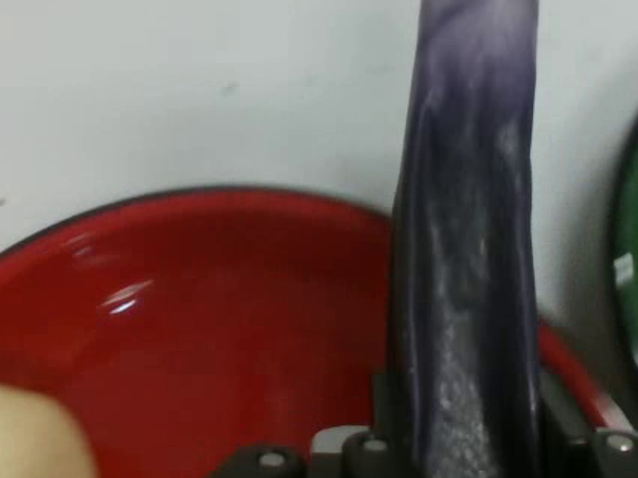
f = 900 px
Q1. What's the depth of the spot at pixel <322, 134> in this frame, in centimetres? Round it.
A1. About 30 cm.

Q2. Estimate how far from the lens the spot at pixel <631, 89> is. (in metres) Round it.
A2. About 0.29 m.

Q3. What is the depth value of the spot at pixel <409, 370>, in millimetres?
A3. About 164 mm.

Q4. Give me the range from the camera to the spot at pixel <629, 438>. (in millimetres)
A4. About 136 mm.

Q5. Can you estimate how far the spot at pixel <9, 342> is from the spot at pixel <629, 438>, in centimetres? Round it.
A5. About 20 cm.

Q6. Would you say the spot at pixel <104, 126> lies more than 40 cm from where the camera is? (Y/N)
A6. N.

